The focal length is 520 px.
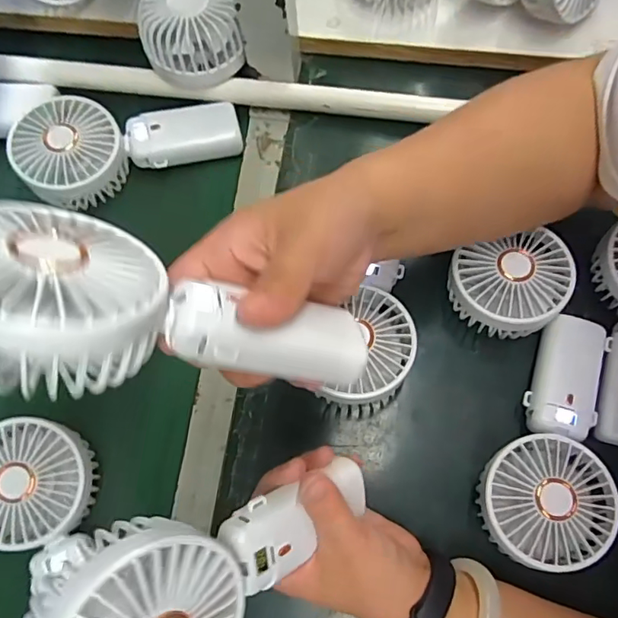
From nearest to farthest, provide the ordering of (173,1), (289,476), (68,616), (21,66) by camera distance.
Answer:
(68,616) → (289,476) → (173,1) → (21,66)

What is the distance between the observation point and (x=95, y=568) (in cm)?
19.0

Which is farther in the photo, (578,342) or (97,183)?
(97,183)

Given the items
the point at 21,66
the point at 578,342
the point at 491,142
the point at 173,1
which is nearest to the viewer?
the point at 491,142

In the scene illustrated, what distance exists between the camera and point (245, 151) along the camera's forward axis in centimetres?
48.4

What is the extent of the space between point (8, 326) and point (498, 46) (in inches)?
18.22

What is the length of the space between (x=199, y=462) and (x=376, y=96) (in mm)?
337

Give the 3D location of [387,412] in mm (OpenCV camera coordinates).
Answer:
(61, 82, 386)

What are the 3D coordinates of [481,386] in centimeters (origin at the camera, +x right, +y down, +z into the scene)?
(13.3, 6.2, 38.5)

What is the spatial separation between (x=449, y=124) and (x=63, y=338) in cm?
25.9

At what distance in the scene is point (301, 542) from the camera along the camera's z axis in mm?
260

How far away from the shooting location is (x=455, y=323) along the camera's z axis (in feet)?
1.360

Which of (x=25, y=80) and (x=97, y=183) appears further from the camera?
(x=25, y=80)

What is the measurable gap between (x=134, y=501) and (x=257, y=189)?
0.280 metres

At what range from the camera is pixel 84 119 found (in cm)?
46.7

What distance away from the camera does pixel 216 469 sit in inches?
14.62

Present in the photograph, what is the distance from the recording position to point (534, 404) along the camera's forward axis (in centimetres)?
35.7

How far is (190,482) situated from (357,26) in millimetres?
414

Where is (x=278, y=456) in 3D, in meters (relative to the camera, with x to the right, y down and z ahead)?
(-0.023, 0.113, 0.377)

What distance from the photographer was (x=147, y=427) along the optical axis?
40.6cm

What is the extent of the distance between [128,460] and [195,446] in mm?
56

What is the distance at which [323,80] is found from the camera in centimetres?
50.9

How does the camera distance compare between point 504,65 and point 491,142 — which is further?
point 504,65
